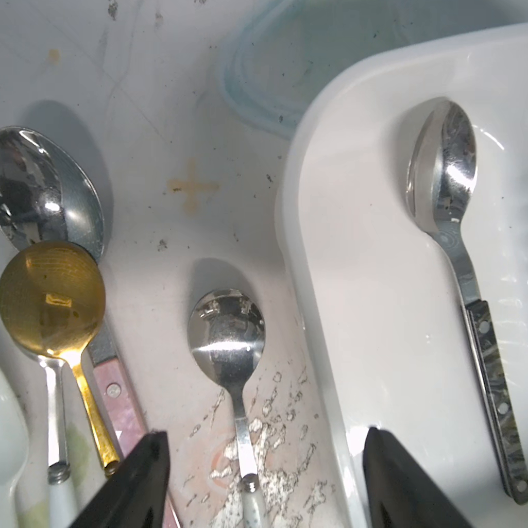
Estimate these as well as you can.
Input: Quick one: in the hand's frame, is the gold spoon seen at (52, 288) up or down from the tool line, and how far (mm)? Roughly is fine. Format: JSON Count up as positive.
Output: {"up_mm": 3}
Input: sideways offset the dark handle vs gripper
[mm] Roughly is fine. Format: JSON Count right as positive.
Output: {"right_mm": 129}
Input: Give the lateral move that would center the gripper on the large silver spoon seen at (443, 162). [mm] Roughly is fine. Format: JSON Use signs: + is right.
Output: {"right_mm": 79}
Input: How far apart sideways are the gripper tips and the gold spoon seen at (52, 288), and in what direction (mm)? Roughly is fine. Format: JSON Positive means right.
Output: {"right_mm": -90}
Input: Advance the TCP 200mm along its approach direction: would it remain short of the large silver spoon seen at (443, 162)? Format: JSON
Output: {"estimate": false}
